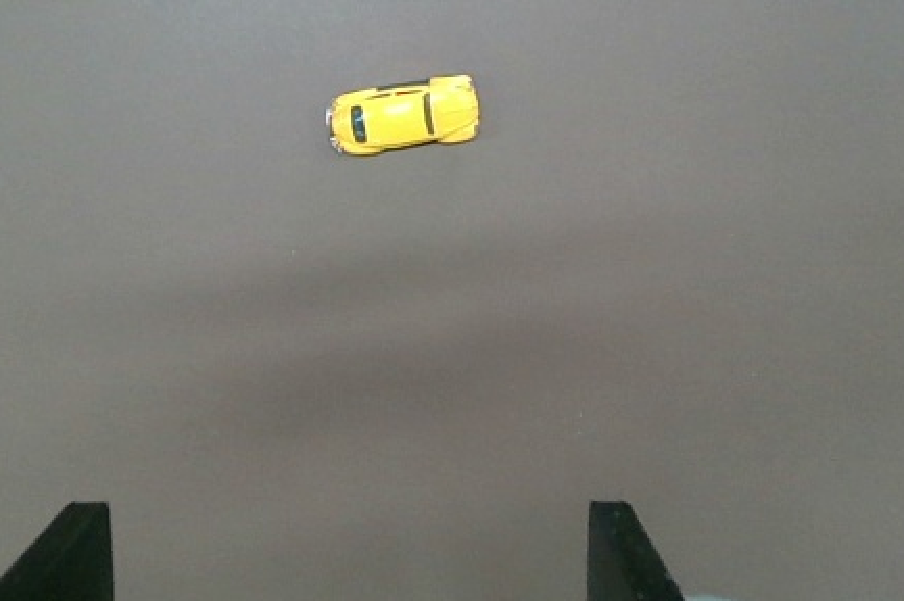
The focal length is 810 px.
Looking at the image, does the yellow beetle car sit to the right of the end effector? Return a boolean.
True
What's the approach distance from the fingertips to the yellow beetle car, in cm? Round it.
41 cm.
